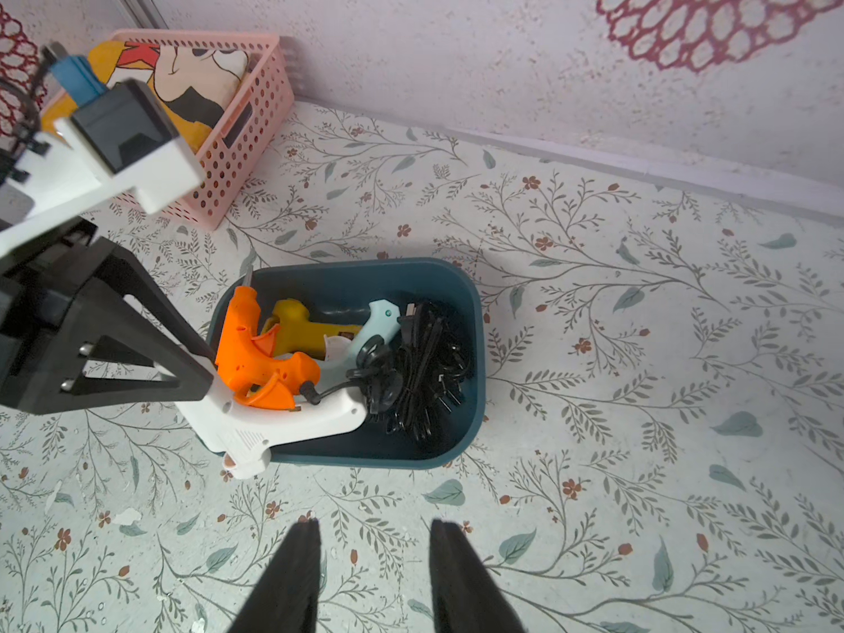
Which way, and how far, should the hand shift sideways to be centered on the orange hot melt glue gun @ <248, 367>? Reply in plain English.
The left/right displacement of the orange hot melt glue gun @ <248, 367> relative to the tool tip is 3.7 in left.
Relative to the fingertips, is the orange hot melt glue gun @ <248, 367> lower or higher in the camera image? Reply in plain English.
The orange hot melt glue gun @ <248, 367> is higher in the camera image.
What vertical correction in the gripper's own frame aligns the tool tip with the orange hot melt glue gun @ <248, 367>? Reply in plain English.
The TCP, moving up or down in the gripper frame to center on the orange hot melt glue gun @ <248, 367>, needs to go 2.2 in down.
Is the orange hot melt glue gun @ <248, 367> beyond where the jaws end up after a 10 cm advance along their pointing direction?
Yes.
